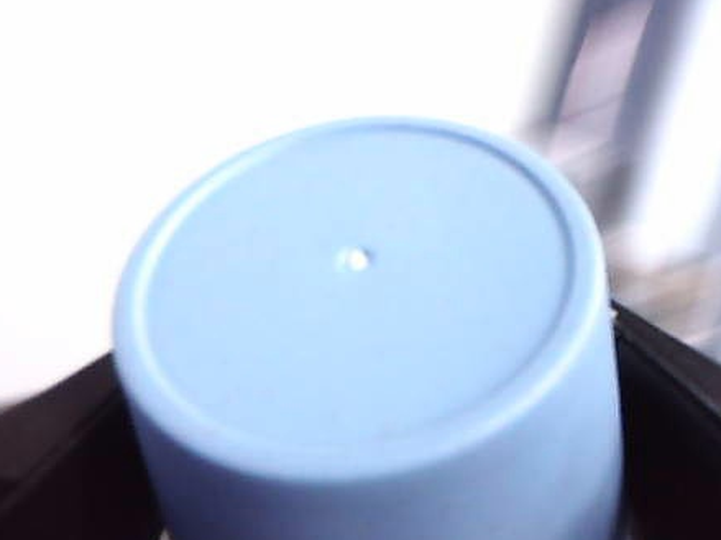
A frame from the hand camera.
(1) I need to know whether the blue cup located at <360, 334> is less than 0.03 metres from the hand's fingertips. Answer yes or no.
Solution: No
